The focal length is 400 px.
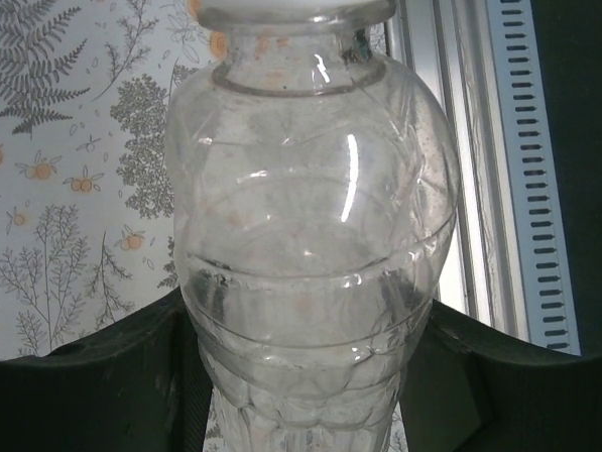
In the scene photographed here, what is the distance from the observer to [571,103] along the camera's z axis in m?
0.339

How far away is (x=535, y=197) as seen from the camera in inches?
12.95

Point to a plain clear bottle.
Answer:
(309, 216)

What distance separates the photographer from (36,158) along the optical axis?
1.041 ft

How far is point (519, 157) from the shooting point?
0.332 metres

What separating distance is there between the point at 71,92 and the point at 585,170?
0.437 m

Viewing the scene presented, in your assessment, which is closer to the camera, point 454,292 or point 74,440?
point 74,440

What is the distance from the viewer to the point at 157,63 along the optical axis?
0.329 metres

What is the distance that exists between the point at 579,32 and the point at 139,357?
43.3 cm

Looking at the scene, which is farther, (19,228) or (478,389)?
(19,228)

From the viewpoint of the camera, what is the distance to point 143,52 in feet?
1.082

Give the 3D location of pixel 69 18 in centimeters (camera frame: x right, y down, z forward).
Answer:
(-19.6, -17.6, 33.1)

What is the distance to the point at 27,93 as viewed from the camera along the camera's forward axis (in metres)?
0.323

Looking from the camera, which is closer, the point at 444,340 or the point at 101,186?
the point at 444,340

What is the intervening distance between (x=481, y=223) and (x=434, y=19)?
18.2cm

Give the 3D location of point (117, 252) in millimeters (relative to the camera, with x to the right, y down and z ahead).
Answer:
(-146, 21, 312)

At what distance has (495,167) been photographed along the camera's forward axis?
330mm

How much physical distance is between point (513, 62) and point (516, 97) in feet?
0.105
